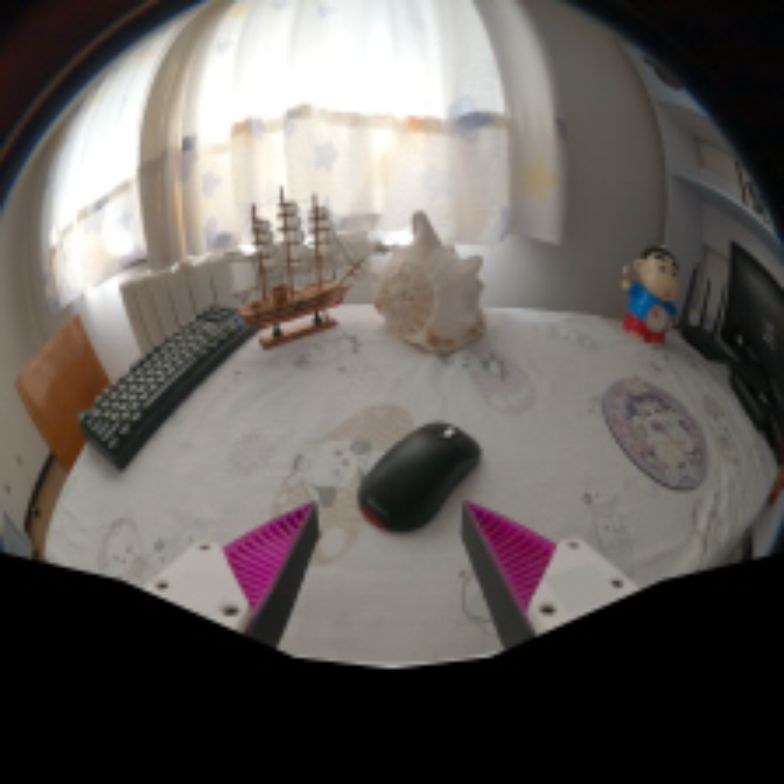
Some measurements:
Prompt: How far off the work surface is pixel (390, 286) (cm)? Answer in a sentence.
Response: Pixel (390, 286) is 7.4 cm above the work surface.

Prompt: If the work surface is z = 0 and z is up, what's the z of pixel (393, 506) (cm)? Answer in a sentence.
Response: Pixel (393, 506) is 1.7 cm above the work surface.

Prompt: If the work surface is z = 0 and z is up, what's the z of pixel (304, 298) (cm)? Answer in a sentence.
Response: Measured up from the work surface, pixel (304, 298) is at 6.4 cm.

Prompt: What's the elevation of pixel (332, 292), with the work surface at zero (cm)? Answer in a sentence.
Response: Pixel (332, 292) is 5.9 cm above the work surface.

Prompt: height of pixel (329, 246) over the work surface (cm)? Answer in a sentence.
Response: Pixel (329, 246) is 13.6 cm above the work surface.

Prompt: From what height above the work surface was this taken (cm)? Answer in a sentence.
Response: The lens's height over the work surface is 23.0 cm.

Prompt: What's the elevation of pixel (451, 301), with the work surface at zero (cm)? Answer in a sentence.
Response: Measured up from the work surface, pixel (451, 301) is at 7.1 cm.

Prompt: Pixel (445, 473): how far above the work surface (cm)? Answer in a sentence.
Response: Measured up from the work surface, pixel (445, 473) is at 2.1 cm.

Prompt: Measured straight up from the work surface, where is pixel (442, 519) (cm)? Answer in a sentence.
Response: Measured up from the work surface, pixel (442, 519) is at 0.0 cm.

